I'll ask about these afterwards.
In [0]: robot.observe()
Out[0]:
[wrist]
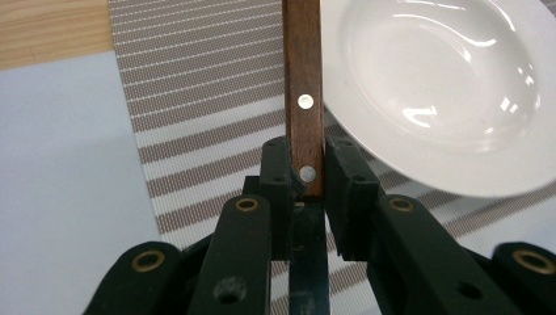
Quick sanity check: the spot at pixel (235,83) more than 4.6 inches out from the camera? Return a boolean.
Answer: True
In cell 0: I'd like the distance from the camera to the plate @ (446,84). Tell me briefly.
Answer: About 8.9 inches.
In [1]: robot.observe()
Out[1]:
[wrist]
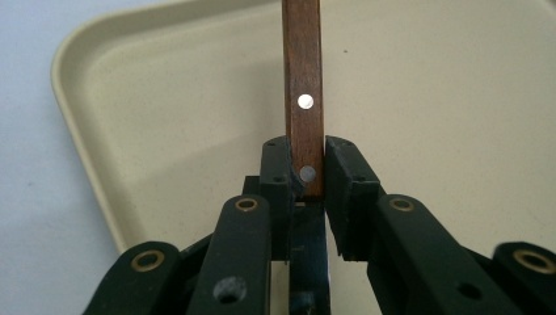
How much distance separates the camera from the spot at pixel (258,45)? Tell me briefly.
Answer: Somewhere near 6.1 inches.
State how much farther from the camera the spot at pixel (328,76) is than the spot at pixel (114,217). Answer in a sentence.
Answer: The gap is 2.3 inches.
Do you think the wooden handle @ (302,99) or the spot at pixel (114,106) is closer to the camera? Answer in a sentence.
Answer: It's the wooden handle @ (302,99).
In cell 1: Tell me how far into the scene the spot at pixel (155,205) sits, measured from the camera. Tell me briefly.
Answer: 4.5 inches.
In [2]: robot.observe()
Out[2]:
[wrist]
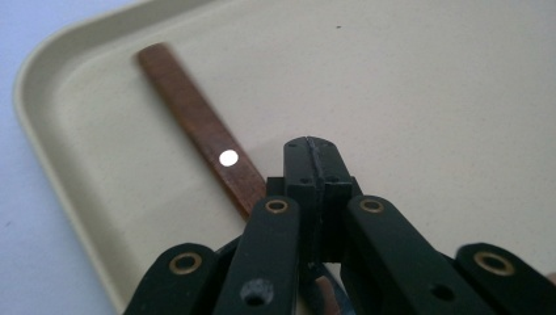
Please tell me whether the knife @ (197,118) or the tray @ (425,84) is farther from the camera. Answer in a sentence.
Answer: It would be the tray.
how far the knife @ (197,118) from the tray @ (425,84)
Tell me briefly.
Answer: 4.5 inches or so.
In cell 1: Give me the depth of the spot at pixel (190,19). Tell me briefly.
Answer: About 5.8 inches.
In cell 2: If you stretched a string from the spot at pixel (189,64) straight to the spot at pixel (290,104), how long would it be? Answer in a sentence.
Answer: I get 2.0 inches.
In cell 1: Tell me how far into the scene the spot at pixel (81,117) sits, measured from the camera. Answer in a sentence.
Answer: It's 4.5 inches away.
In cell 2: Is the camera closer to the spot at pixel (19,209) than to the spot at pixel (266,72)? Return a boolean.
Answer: True
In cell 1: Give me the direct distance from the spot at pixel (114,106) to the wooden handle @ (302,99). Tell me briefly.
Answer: Best guess: 3.3 inches.
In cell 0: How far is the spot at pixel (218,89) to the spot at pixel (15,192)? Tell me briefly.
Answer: Straight line: 5.4 inches.
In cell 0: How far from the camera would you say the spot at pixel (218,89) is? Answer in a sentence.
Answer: It's about 8.2 inches away.
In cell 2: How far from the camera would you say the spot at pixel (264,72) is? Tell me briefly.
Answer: 5.3 inches from the camera.
